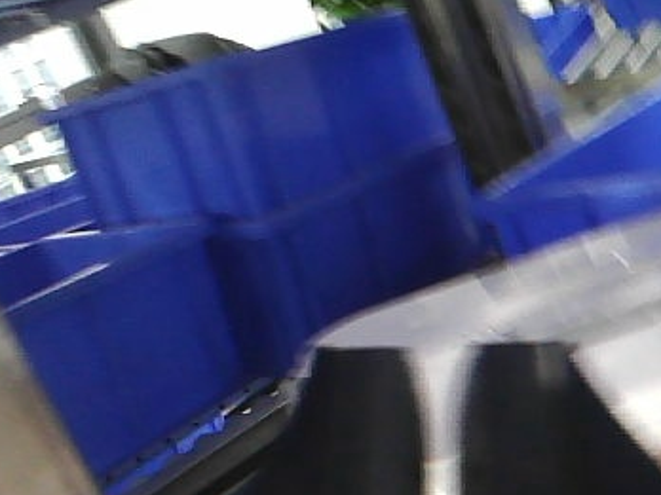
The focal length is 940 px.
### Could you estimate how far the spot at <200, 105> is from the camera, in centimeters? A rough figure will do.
Approximately 92cm.

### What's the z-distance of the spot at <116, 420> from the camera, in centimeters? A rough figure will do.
Approximately 92cm.

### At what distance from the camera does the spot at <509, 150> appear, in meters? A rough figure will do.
Approximately 0.95m.

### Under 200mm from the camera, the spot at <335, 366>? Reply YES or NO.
YES.

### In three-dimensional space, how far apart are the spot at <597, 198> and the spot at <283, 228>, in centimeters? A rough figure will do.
Approximately 34cm.

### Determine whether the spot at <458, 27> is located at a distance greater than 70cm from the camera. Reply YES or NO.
YES.

